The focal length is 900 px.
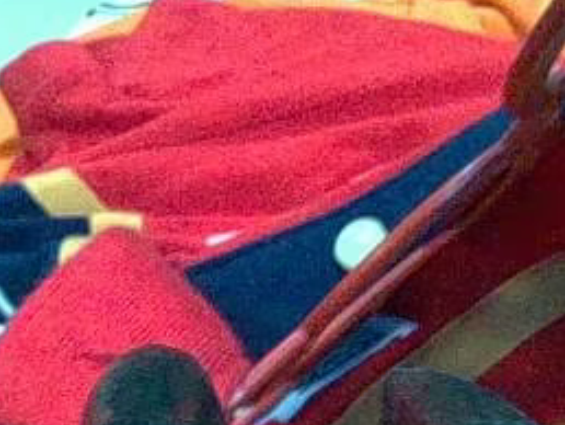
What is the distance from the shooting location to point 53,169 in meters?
0.347

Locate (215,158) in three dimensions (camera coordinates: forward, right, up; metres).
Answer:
(0.327, -0.025, 0.019)

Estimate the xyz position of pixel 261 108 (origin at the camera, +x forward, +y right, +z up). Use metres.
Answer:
(0.340, -0.009, 0.039)

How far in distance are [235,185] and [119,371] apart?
0.224m

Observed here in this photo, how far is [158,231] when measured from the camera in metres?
0.299

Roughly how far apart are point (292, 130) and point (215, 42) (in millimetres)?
107

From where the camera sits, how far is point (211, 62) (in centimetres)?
40.6

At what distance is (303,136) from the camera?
0.324 meters

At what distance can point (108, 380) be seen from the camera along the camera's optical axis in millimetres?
90

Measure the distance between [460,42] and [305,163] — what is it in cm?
8.3

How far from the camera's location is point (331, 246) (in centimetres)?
24.6

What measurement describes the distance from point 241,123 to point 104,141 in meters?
0.064

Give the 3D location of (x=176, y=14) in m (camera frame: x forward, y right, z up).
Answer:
(0.450, -0.054, 0.098)

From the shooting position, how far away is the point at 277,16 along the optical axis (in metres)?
0.410

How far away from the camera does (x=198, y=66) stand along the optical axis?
405mm

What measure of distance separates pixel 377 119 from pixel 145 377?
0.811ft

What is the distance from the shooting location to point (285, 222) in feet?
0.841
